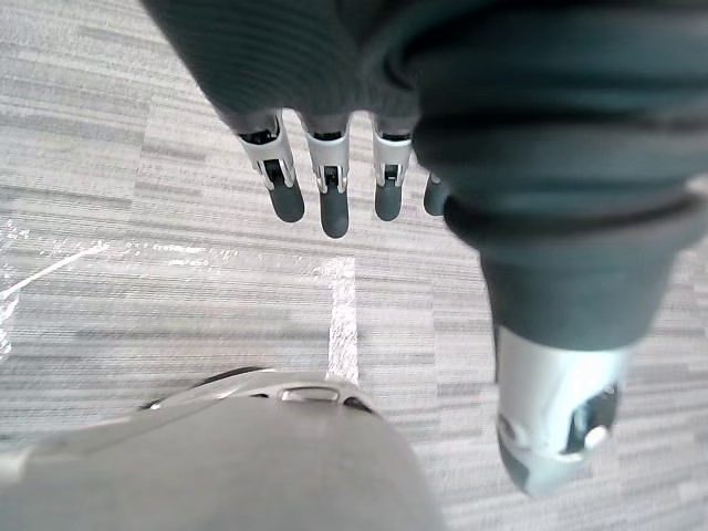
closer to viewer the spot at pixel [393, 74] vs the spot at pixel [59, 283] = spot at pixel [393, 74]
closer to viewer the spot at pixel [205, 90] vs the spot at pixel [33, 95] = spot at pixel [205, 90]
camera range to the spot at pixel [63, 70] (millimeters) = 509
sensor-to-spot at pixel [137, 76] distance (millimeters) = 546
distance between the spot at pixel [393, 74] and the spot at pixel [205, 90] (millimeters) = 49
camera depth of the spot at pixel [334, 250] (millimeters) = 609
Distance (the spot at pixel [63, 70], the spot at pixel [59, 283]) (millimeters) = 336
